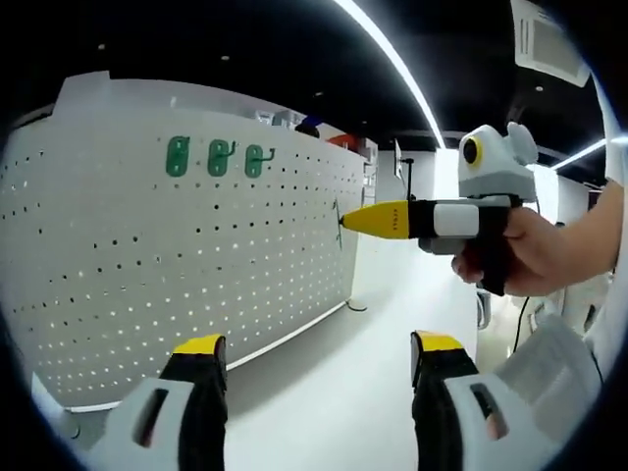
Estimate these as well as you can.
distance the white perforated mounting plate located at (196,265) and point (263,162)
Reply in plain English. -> My estimate is 0.159 metres.
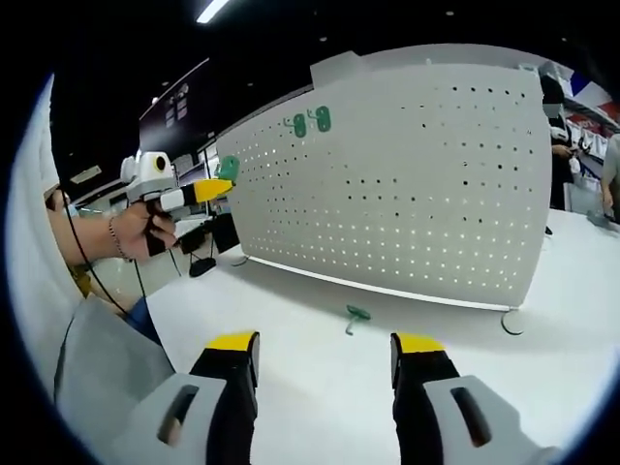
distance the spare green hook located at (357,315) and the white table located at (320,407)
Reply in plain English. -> My estimate is 0.167 metres.
